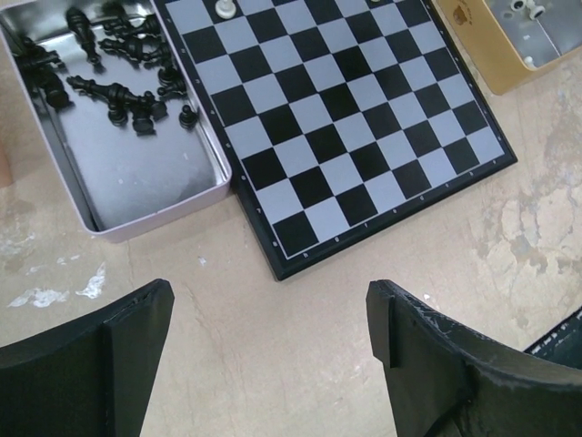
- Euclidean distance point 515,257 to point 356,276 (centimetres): 17.6
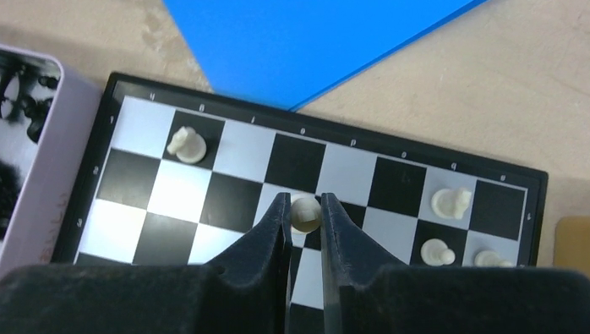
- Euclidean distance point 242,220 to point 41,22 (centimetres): 19.4
